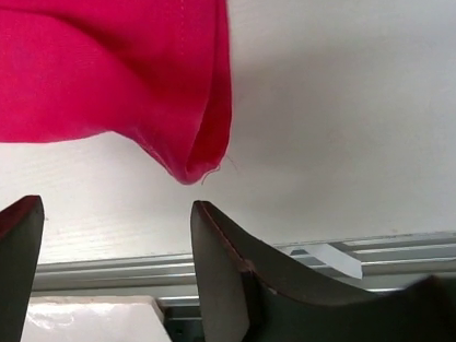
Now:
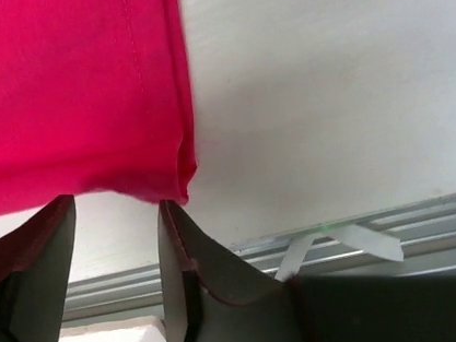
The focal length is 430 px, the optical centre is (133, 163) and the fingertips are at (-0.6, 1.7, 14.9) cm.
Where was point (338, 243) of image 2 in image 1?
[311, 256]
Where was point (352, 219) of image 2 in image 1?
[332, 241]
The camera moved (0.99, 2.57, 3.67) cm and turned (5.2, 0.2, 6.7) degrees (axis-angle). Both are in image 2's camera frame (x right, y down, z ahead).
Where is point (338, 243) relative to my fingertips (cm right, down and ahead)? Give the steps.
Same point in image 1: (311, 256)
Lens distortion: small
Without the rotation = (311, 256) rotated by (-5.2, -0.2, -6.7) degrees = (325, 275)
Disparity in y = 275 - 243 = 32 px
Pixels from centre = 275 - 163 = 112 px
Depth = (focal length * move down - pixels from centre * move ahead) / disparity = (430 * 2.57 - 112 * 3.67) / 32 = (1105.1 - 411.04) / 32 = 694.06 / 32 = 21.7 cm
Right of the camera = (x - centre x) * depth / focal length = (338 - 133) * 21.7 / 430 = 10.3 cm
Down from the camera = (y - centre y) * depth / focal length = (243 - 163) * 21.7 / 430 = 4.0 cm
Offset = (right, down, depth) - fingertips = (10.3, 4.0, 21.7) - (-0.6, 1.7, 14.9) = (10.9, 2.3, 6.8) cm
Between the fingers? no
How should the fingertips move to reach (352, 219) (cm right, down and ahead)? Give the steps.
Same point in image 1: (332, 241)
Lens distortion: small
Without the rotation = (332, 241) rotated by (-5.2, -0.2, -6.7) degrees = (344, 258)
Disparity in y = 258 - 219 = 39 px
Pixels from centre = 258 - 163 = 95 px
Depth = (focal length * move down - pixels from centre * move ahead) / disparity = (430 * 2.57 - 95 * 3.67) / 39 = (1105.1 - 348.65) / 39 = 756.45 / 39 = 19.4 cm
Right of the camera = (x - centre x) * depth / focal length = (352 - 133) * 19.4 / 430 = 9.9 cm
Down from the camera = (y - centre y) * depth / focal length = (219 - 163) * 19.4 / 430 = 2.5 cm
Offset = (right, down, depth) - fingertips = (9.9, 2.5, 19.4) - (-0.6, 1.7, 14.9) = (10.5, 0.8, 4.5) cm
Between the fingers? no
